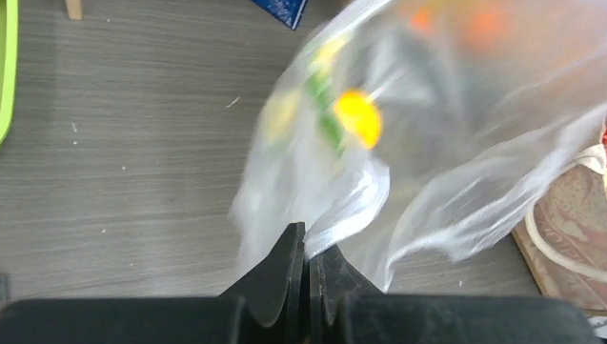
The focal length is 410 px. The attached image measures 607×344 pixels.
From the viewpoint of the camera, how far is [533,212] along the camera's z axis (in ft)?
1.811

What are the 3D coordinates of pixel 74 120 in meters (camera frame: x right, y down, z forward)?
(-0.252, -0.057, 0.459)

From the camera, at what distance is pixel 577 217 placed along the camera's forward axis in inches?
19.73

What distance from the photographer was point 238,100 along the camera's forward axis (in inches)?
21.52

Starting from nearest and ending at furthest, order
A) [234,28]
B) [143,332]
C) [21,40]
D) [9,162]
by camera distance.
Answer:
[143,332] < [9,162] < [21,40] < [234,28]

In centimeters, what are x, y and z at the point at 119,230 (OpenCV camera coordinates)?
(-19.8, 6.3, 44.5)

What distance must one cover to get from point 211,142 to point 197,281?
16.8 centimetres

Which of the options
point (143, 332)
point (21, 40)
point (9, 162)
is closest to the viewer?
point (143, 332)

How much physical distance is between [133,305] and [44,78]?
517mm

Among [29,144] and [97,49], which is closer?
[29,144]

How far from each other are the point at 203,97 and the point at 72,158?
16.7cm

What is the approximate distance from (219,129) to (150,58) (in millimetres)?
120

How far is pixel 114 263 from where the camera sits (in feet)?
1.424

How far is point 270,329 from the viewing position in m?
0.061

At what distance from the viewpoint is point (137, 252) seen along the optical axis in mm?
446

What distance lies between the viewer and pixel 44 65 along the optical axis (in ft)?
1.518

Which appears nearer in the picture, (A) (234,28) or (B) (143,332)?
(B) (143,332)

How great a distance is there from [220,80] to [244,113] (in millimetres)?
53

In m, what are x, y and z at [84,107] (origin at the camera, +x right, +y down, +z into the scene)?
(-0.246, -0.073, 0.467)

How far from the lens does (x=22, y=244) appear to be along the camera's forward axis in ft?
1.333

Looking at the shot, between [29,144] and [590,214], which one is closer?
[29,144]

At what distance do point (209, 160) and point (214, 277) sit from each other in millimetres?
141

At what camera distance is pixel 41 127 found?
1.455ft
